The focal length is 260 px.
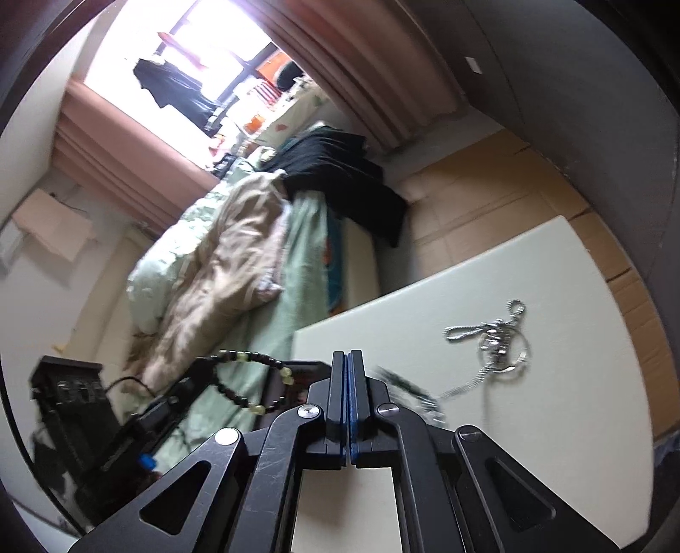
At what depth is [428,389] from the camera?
0.253 meters

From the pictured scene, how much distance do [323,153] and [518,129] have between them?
2.884 ft

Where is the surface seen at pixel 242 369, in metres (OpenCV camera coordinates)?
(-0.213, 0.163, 0.506)

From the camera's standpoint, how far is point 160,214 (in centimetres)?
181.1

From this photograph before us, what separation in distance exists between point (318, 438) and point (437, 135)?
5.309ft

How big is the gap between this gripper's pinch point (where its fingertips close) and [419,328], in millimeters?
190

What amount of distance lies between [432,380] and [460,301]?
93mm

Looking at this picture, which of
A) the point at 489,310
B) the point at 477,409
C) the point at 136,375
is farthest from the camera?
the point at 136,375

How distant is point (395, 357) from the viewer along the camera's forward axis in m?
0.300

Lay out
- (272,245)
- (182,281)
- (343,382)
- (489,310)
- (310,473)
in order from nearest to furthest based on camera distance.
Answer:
1. (343,382)
2. (489,310)
3. (310,473)
4. (272,245)
5. (182,281)

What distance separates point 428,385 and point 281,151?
4.480ft

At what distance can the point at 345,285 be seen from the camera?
716mm

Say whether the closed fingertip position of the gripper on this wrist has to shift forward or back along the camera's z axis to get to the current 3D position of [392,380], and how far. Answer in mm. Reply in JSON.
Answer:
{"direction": "forward", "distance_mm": 158}

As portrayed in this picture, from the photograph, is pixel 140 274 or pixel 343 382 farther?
pixel 140 274

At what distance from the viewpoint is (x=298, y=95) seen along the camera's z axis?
1262 mm

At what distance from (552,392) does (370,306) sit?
26.0 centimetres

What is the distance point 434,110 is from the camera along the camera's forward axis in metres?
1.217

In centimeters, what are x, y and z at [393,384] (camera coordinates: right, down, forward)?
(5.7, 10.4, 28.2)

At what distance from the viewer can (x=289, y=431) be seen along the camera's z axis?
0.070 m

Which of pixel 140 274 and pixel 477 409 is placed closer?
pixel 477 409

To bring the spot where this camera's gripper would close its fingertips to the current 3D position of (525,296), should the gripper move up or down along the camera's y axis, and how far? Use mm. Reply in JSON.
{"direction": "up", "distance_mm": 32}

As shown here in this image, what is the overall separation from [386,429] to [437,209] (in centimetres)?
107.5

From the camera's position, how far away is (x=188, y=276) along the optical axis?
1060 millimetres

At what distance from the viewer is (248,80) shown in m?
1.656

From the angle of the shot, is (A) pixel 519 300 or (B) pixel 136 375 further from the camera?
(B) pixel 136 375

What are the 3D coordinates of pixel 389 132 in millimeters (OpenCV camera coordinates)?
(273, -940, 1322)

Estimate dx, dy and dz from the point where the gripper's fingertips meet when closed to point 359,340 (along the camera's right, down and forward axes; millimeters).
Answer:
(21, 29, 221)
